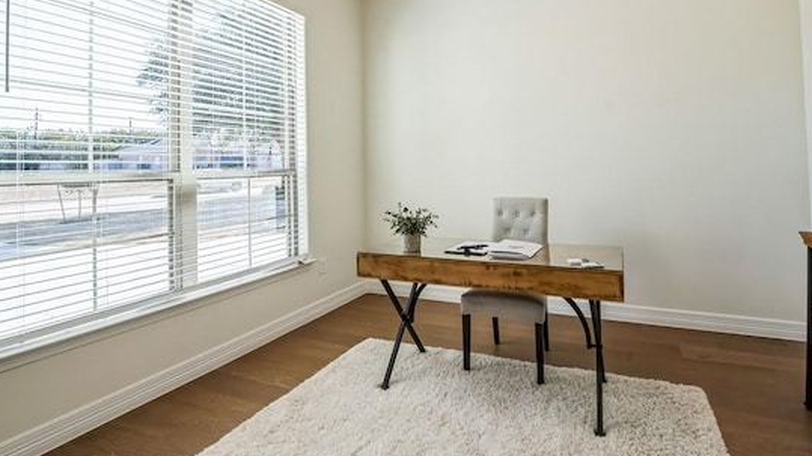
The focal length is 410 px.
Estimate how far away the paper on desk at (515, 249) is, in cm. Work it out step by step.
Edges: (487, 247), (539, 252)
Actual size ≈ 27.3 cm
Size in pixels = √((539 − 487)² + (252 − 247)²) = 52 px
Distance from the camera = focal length × actual size / size in pixels = 410 × 27.3 / 52 = 215.2 cm
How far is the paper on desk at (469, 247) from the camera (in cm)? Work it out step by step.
Edges: (445, 250), (487, 251)
Actual size ≈ 22.5 cm
Size in pixels = √((487 − 445)² + (251 − 250)²) = 42 px
Distance from the camera = focal length × actual size / size in pixels = 410 × 22.5 / 42 = 219.6 cm
